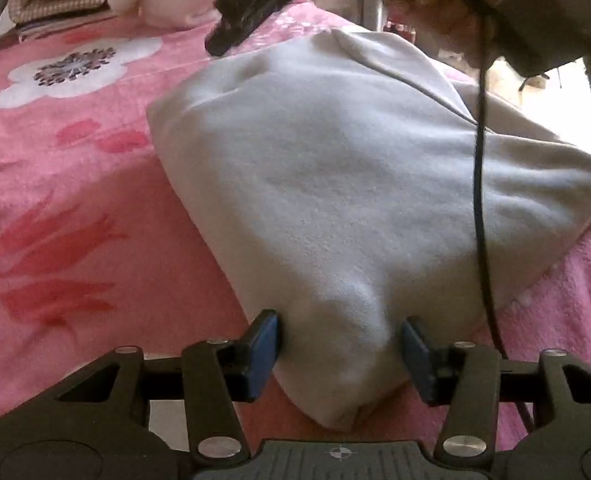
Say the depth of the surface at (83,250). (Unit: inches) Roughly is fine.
9 in

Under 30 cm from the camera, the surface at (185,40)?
no

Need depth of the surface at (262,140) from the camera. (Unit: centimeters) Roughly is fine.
20 cm

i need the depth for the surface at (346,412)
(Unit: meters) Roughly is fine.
0.14 m

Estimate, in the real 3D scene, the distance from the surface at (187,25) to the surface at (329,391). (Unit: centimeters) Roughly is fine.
59 cm

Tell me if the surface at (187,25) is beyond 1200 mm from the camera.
no

